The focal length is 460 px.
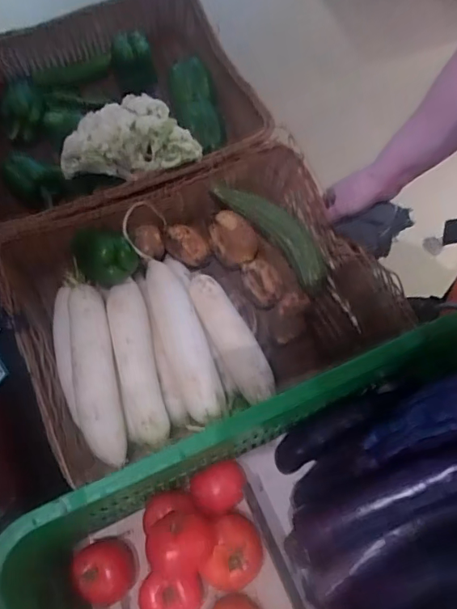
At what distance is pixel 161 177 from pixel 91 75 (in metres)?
0.307

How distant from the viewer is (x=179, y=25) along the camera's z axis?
0.881 metres

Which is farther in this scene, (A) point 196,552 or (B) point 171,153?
(B) point 171,153

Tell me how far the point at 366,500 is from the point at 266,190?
19.59 inches

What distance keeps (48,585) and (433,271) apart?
1.280 m

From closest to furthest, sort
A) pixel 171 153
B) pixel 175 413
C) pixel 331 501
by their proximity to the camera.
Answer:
1. pixel 331 501
2. pixel 175 413
3. pixel 171 153

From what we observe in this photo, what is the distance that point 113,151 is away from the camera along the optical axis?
0.650 meters

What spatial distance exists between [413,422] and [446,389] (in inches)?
1.88

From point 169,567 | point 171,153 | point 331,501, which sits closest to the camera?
point 169,567

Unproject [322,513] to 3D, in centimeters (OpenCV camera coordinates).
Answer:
(10.3, 23.2, 50.2)

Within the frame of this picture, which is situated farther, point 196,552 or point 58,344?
point 58,344

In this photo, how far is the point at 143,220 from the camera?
704 millimetres

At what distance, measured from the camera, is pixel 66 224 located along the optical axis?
67.6cm

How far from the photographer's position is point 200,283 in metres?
0.656

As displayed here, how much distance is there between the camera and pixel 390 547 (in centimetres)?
48.4

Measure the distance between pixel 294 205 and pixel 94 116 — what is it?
1.086 ft

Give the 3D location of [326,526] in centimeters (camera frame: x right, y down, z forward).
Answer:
(10.5, 24.0, 48.9)

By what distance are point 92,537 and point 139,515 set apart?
6.4cm

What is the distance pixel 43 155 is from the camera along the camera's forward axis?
2.640ft

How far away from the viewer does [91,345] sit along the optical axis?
583mm

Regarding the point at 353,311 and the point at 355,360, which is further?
the point at 353,311

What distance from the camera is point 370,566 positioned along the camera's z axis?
48.6 centimetres

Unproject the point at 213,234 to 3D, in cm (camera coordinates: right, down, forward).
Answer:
(-2.4, -10.5, 72.6)
